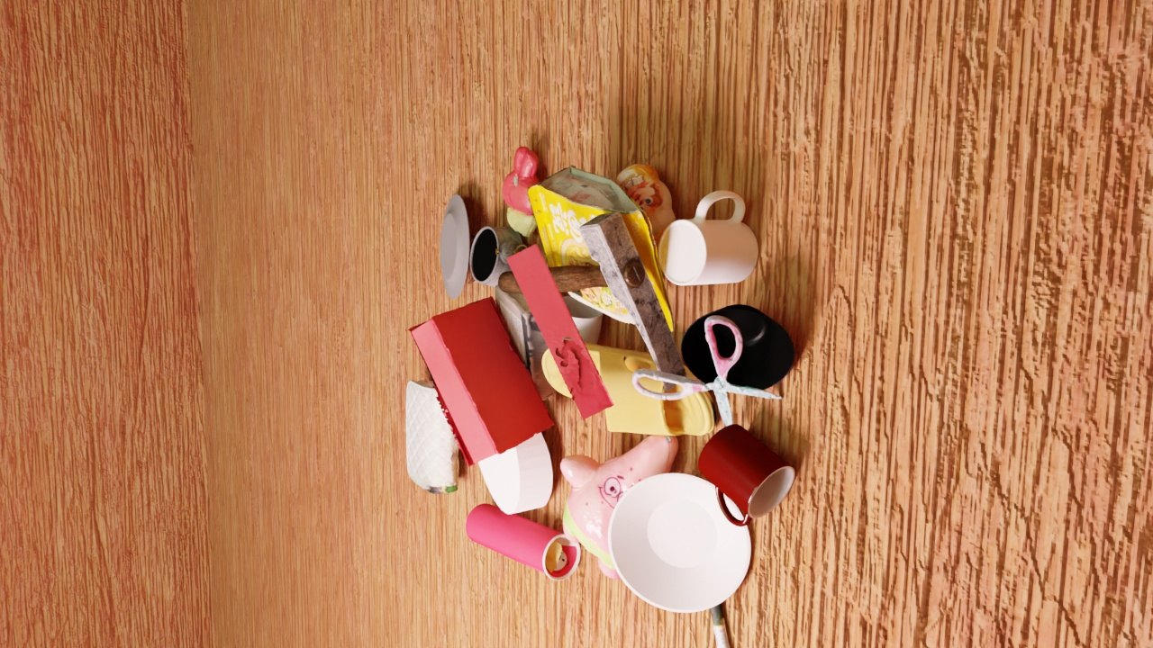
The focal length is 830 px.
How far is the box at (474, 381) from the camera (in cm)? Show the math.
Edges: (449, 310), (512, 448)
Actual span ≈ 23.4 cm
Span in pixels = √((512 - 449)² + (448 - 310)²) = 152 px
Distance from the camera = focal length × actual span / span in pixels = 830 × 23.4 / 152 = 127.8 cm
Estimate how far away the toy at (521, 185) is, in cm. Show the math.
Edges: (524, 146), (518, 233)
Actual span ≈ 13.3 cm
Span in pixels = √((524 - 518)² + (233 - 146)²) = 87 px
Distance from the camera = focal length × actual span / span in pixels = 830 × 13.3 / 87 = 126.9 cm
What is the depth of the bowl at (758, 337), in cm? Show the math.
Edges: (680, 348), (795, 348)
Actual span ≈ 12.9 cm
Span in pixels = 795 - 680 = 115 px
Distance from the camera = focal length × actual span / span in pixels = 830 × 12.9 / 115 = 93.1 cm
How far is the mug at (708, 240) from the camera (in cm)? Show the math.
Edges: (658, 247), (758, 247)
Actual span ≈ 11.5 cm
Span in pixels = 758 - 658 = 100 px
Distance from the camera = focal length × actual span / span in pixels = 830 × 11.5 / 100 = 95.5 cm
